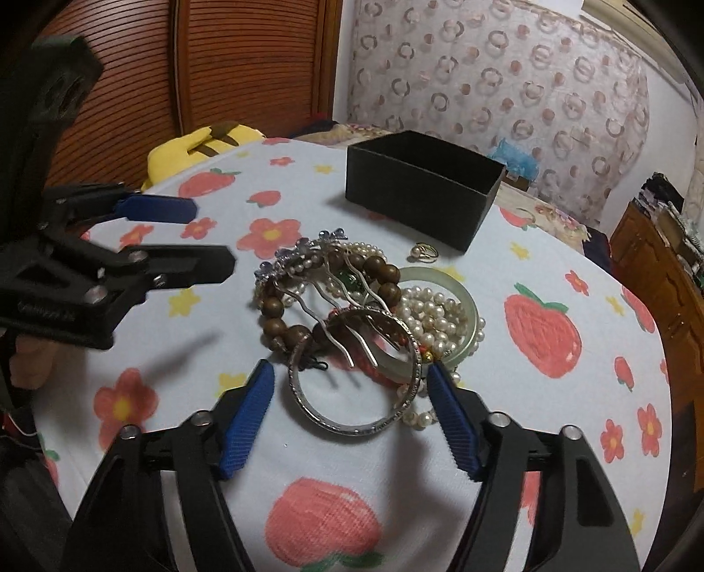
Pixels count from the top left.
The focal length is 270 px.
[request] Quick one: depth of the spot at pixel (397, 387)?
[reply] The depth is 13.6cm.
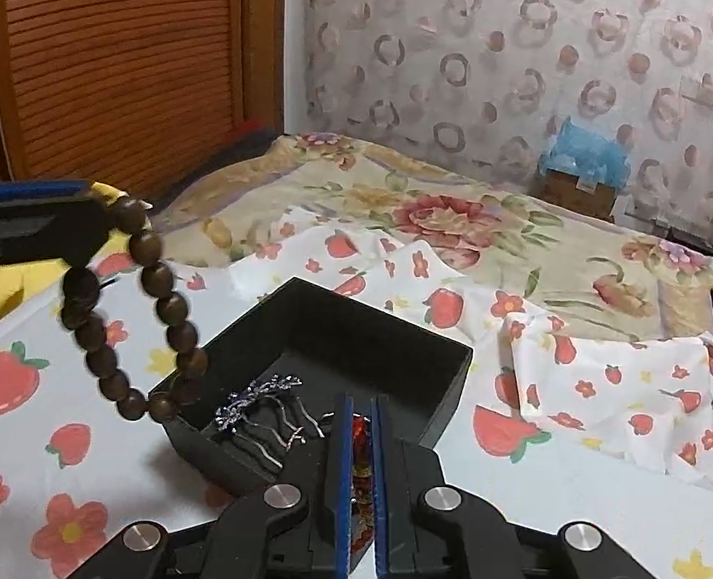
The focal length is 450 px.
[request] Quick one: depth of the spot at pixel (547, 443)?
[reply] The depth is 25.6cm.
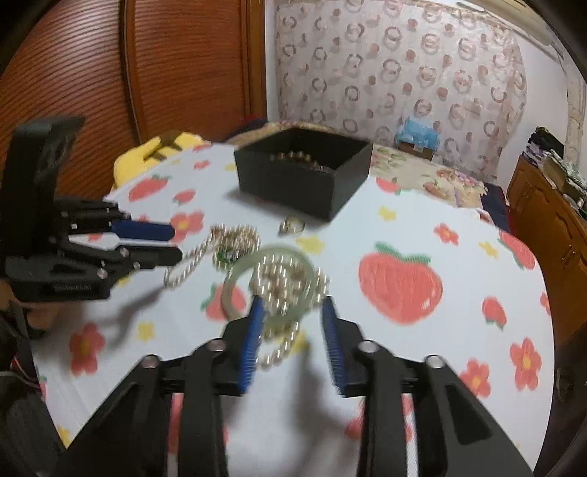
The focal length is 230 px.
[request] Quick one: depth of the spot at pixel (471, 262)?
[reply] The depth is 18.5cm.
